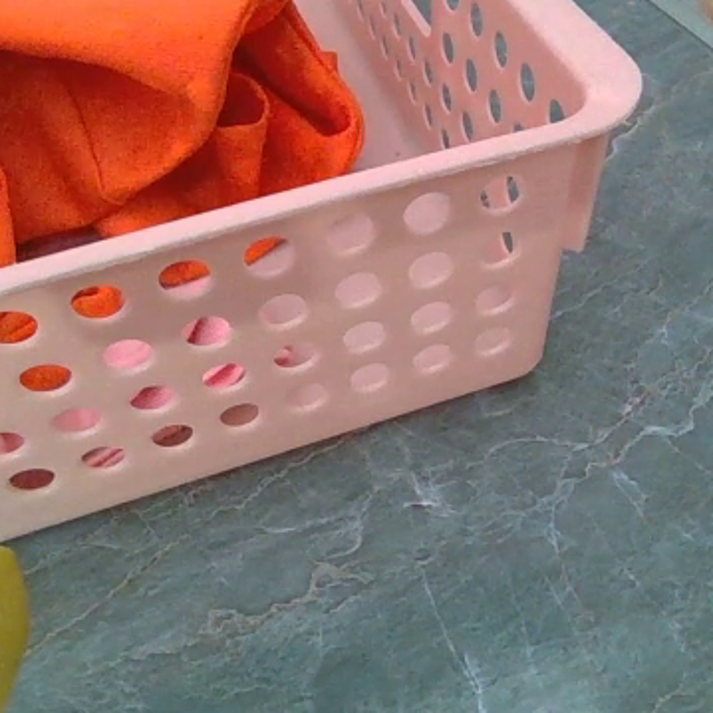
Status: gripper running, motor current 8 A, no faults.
Q1. Robot: what's my move to the orange t-shirt at (x=24, y=58) in my own frame, on all axes? Report lengths in m.
A1. 0.101 m to the left, 0.039 m up and 0.139 m forward to get there.

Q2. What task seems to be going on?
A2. It looks like fabric items are being put into or taken out of a container.

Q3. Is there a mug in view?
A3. No, none in view

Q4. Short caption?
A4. Orange cloth in a pink basket

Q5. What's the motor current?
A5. 8 A

